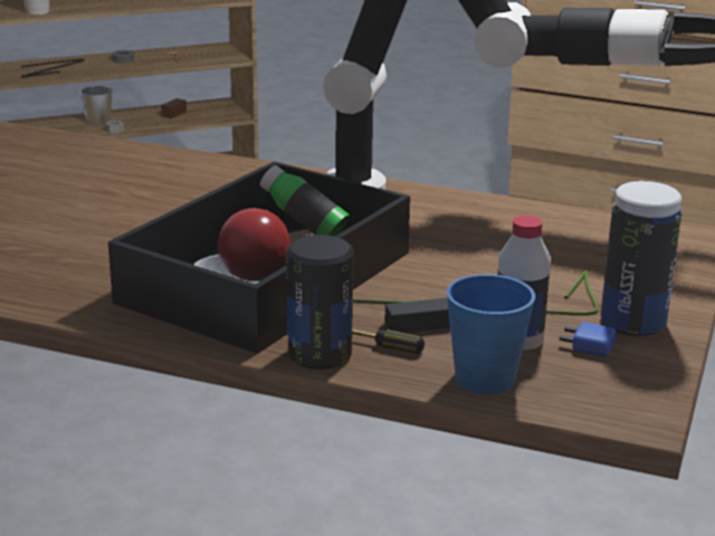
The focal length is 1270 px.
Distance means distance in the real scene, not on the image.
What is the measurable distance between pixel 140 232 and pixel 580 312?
1.612ft

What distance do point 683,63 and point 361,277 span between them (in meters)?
0.443

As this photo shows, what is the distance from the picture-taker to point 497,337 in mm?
1203

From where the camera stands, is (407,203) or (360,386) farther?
(407,203)

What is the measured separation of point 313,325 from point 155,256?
0.201 meters

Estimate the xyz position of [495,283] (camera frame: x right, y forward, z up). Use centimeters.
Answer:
(13.7, 126.2, -1.5)

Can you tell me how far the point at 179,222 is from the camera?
1.456 meters

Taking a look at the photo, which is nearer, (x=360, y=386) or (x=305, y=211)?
(x=360, y=386)

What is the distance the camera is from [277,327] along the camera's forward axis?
132.4 cm

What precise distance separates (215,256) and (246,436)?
107.8 centimetres

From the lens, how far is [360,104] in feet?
5.192

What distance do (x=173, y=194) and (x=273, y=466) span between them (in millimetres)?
840

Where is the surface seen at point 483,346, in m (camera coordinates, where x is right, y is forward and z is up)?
(0.120, 1.209, -0.075)

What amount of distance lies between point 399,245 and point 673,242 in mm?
340

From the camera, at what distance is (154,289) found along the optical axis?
135.7 centimetres

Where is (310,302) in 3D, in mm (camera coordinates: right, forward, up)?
(-46, 1243, -33)

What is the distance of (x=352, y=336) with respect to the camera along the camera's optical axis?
129.6cm

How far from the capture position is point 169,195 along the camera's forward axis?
1.686m

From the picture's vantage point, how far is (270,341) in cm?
132.0

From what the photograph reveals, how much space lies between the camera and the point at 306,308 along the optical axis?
1247mm
